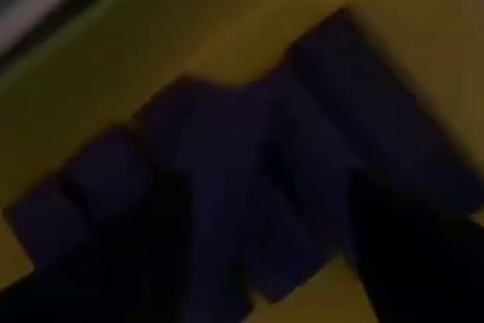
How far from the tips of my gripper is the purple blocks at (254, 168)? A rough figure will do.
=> 3 centimetres
